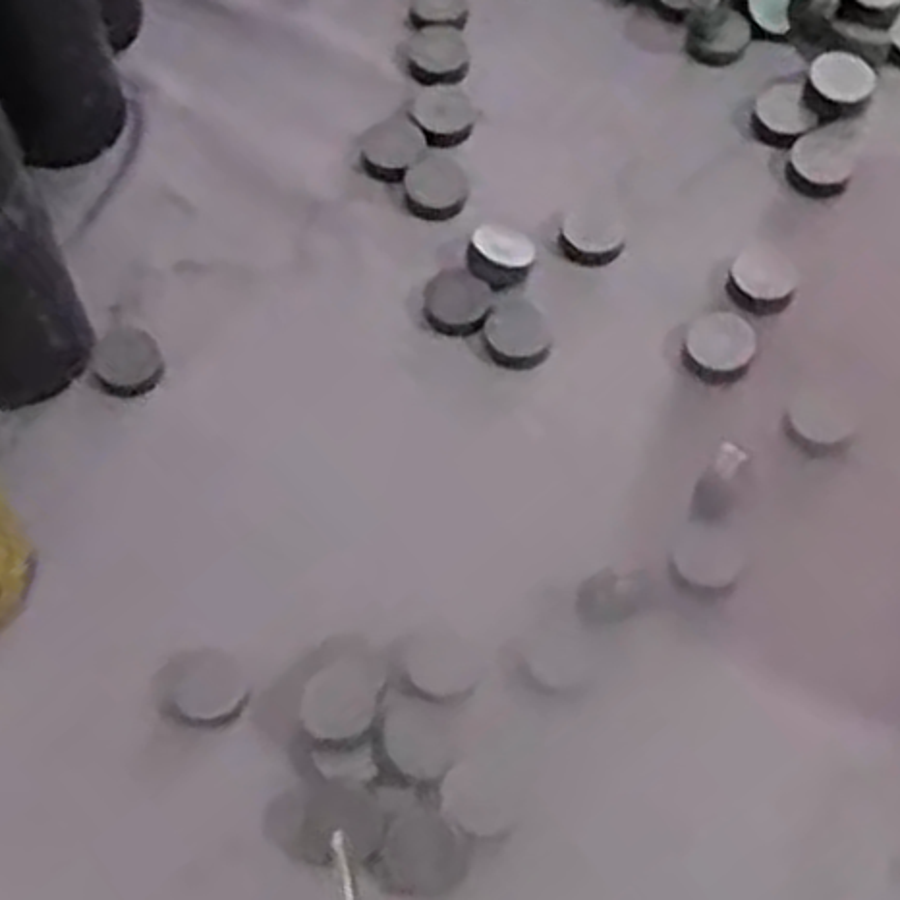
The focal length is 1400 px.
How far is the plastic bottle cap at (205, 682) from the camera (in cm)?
59.7
